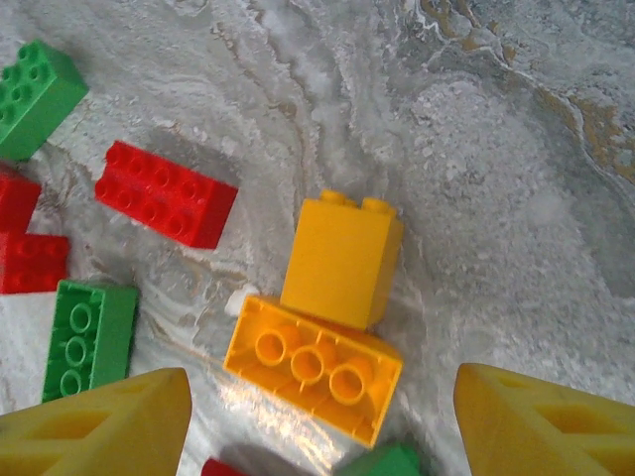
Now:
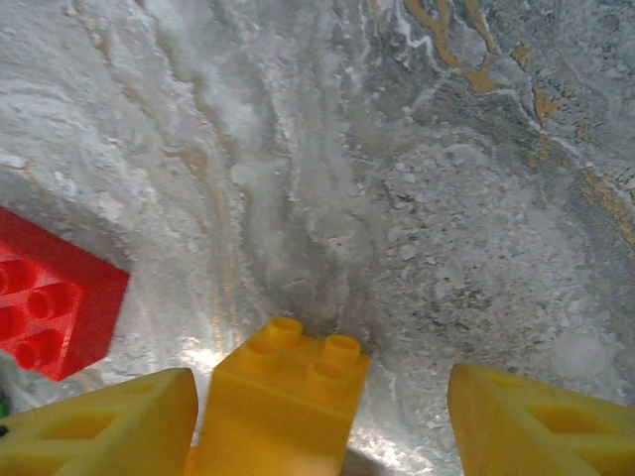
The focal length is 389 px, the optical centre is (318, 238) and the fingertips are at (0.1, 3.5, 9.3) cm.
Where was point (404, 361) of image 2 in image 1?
[427, 227]
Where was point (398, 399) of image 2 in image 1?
[424, 255]
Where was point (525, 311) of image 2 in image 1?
[508, 182]
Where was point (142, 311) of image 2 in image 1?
[244, 214]
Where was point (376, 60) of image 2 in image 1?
[404, 39]
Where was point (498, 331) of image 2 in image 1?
[491, 198]
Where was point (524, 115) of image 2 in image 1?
[497, 60]
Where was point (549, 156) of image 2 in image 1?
[515, 82]
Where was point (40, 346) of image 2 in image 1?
[183, 220]
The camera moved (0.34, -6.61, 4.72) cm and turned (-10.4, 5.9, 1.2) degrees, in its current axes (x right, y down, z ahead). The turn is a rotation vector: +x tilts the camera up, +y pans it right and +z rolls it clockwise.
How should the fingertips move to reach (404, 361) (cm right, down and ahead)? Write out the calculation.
Match in image 1: (427, 227)
Lens distortion: small
With the camera's turn undone = (427, 227) rotated by (10.4, -5.9, -1.2) degrees = (386, 154)
Parallax in y = 154 - 361 = -207 px
Pixels from centre = 154 - 238 = -84 px
Depth = (focal length · move down - pixels from centre · move ahead) / parallax = (389 · (-6.61) - (-84) · 4.72) / (-207) = (-2571.29 - (-396.48)) / (-207) = -2174.81 / (-207) = 10.5 cm
Right of the camera = (x - centre x) · depth / focal length = (404 - 318) · 10.5 / 389 = 2.3 cm
Down from the camera = (y - centre y) · depth / focal length = (361 - 238) · 10.5 / 389 = 3.3 cm
Offset = (right, down, depth) - fingertips = (2.3, 3.3, 10.5) - (0.1, 3.5, 9.3) = (2.2, -0.2, 1.2) cm
Is that point where the fingertips would close? maybe
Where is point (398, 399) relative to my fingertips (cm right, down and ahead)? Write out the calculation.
Match in image 1: (424, 255)
Lens distortion: small
With the camera's turn undone = (424, 255) rotated by (10.4, -5.9, -1.2) degrees = (382, 183)
Parallax in y = 183 - 399 = -216 px
Pixels from centre = 183 - 238 = -55 px
Depth = (focal length · move down - pixels from centre · move ahead) / parallax = (389 · (-6.61) - (-55) · 4.72) / (-216) = (-2571.29 - (-259.6)) / (-216) = -2311.69 / (-216) = 10.7 cm
Right of the camera = (x - centre x) · depth / focal length = (398 - 318) · 10.7 / 389 = 2.2 cm
Down from the camera = (y - centre y) · depth / focal length = (399 - 238) · 10.7 / 389 = 4.4 cm
Offset = (right, down, depth) - fingertips = (2.2, 4.4, 10.7) - (0.1, 3.5, 9.3) = (2.1, 0.9, 1.4) cm
Is that point where the fingertips would close? maybe
